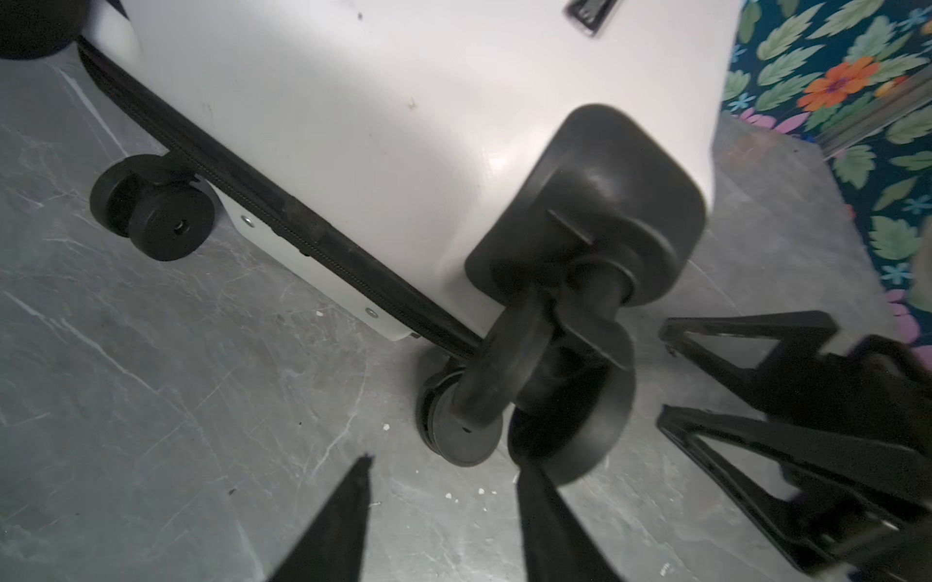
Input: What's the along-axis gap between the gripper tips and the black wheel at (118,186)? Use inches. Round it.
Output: 7 inches.
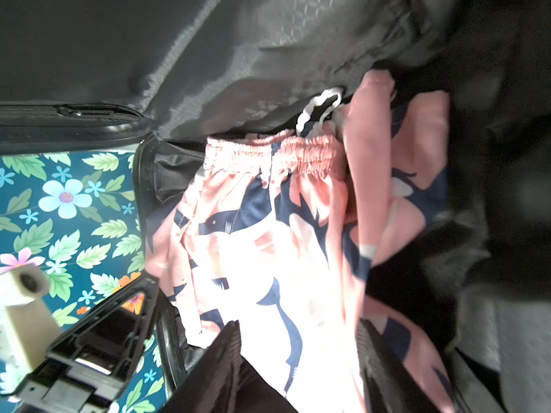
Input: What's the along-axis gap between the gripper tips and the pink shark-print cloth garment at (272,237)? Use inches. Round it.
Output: 4 inches.
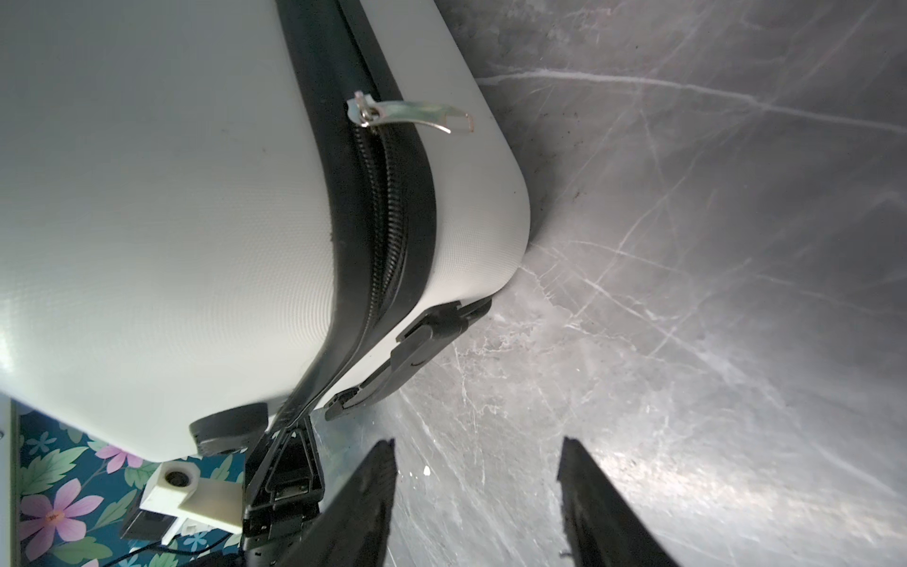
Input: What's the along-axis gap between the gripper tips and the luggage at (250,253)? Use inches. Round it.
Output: 1 inch.
